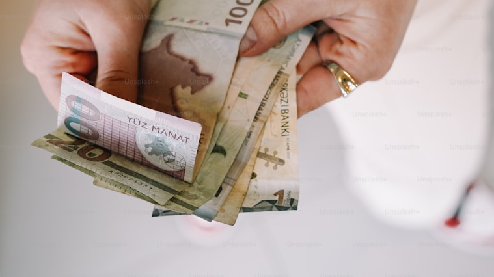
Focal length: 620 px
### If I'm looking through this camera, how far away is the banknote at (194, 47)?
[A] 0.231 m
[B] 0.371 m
[B] 0.371 m

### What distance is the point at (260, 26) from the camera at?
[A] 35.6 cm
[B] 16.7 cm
[A] 35.6 cm

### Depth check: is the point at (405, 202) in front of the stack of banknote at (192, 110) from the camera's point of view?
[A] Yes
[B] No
[B] No

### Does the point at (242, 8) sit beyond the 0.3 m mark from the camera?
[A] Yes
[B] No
[A] Yes

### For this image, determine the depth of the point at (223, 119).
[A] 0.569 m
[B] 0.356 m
[B] 0.356 m

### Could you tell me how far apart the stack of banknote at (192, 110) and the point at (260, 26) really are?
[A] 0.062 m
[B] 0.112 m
[A] 0.062 m

